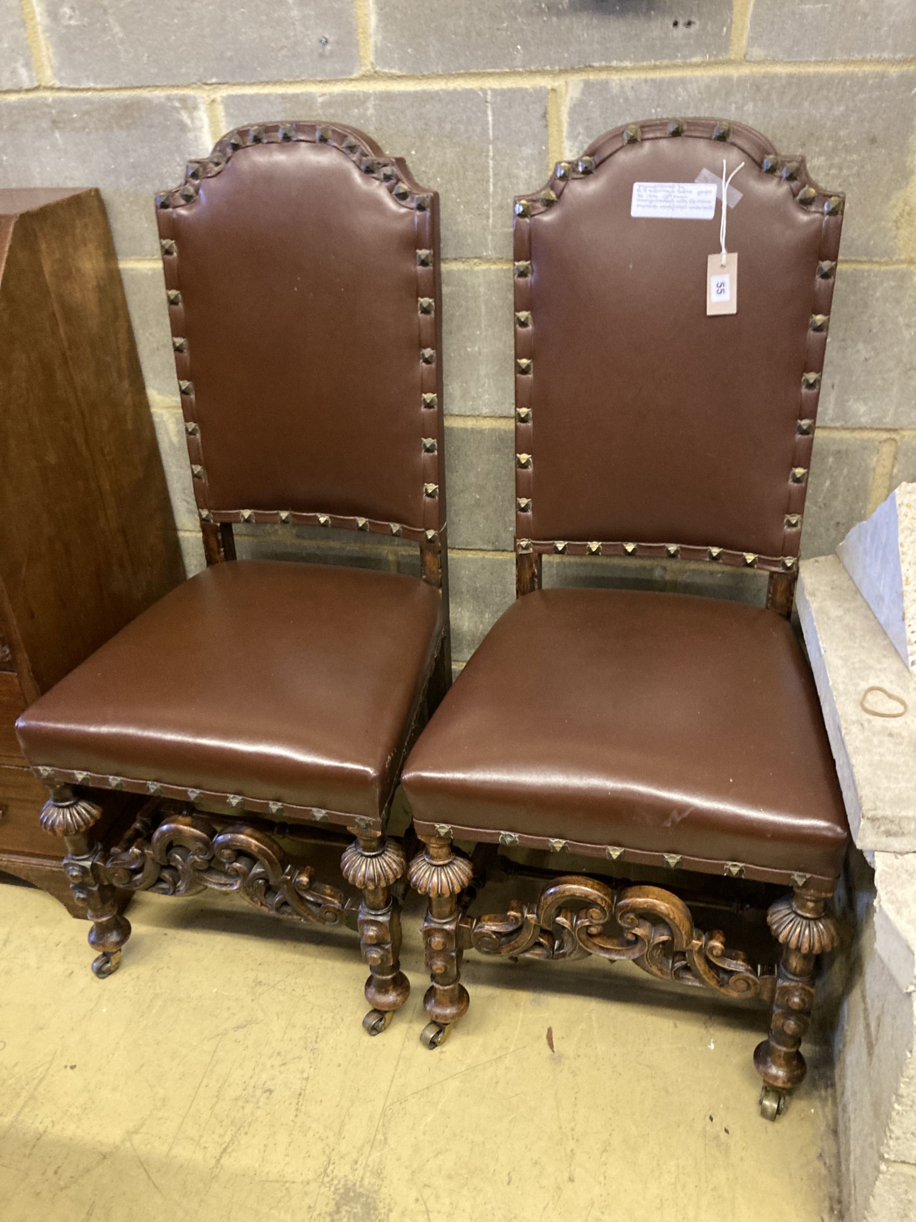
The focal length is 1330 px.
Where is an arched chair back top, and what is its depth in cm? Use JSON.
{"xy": [657, 353], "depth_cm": 163.3}
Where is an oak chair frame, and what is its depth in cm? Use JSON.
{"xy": [636, 903], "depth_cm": 153.0}
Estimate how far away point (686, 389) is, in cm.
163.9
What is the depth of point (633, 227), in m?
1.60
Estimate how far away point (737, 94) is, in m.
1.60
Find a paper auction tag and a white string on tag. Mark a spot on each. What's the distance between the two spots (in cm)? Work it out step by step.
Paper auction tag: pixel (674, 200), depth: about 158.1 cm
White string on tag: pixel (723, 205), depth: about 156.7 cm
Offset in the image plane: about 5.6 cm
Depth offset = 158.1 - 156.7 = 1.4 cm
Distance = sqrt(offset in the image plane^2 + depth offset^2) = sqrt(5.6^2 + 1.4^2) = 5.8 cm
